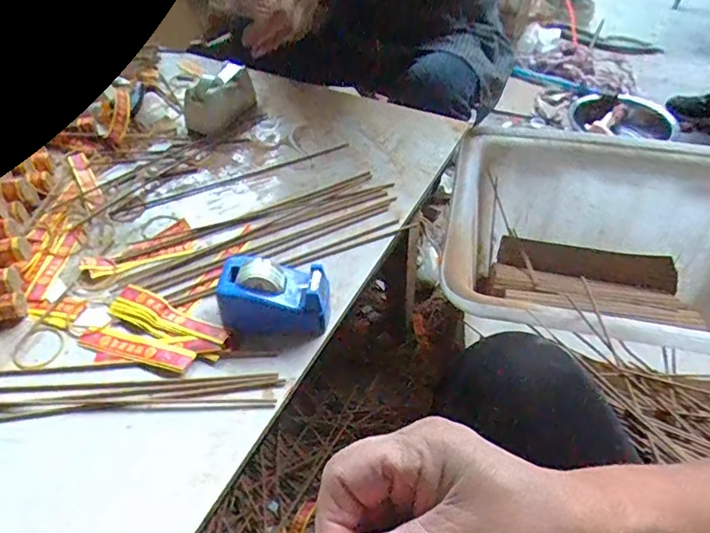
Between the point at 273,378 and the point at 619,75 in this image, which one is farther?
the point at 619,75

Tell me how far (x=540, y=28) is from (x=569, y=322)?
166.5 cm

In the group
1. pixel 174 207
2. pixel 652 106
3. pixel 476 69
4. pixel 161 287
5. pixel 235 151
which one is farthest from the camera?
pixel 652 106

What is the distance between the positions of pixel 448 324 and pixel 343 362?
226 mm

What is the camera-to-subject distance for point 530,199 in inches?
38.68

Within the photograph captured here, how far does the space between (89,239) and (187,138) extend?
21.6 centimetres

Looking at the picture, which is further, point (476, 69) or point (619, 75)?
point (619, 75)

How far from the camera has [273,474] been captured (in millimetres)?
811

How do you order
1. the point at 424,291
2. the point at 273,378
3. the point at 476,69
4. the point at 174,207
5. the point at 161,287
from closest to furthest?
the point at 273,378, the point at 161,287, the point at 174,207, the point at 476,69, the point at 424,291

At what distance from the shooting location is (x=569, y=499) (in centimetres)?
19.0

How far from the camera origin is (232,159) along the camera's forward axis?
26.68 inches

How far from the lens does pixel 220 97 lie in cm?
71.2

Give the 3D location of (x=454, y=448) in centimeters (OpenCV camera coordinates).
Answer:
(3.7, 6.7, 19.1)

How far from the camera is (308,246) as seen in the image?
1.838 ft

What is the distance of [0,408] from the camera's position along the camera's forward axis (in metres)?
0.421

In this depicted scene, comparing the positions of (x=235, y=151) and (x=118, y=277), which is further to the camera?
(x=235, y=151)

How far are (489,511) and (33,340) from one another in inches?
17.89

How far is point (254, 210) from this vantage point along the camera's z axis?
1.973 feet

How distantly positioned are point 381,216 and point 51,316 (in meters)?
0.357

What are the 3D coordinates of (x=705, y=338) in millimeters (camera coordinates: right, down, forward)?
(416, 86, 615)

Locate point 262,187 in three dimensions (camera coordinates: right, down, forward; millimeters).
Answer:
(-116, -99, 638)

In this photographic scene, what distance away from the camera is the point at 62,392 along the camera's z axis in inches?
16.91

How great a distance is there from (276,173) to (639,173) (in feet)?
2.008
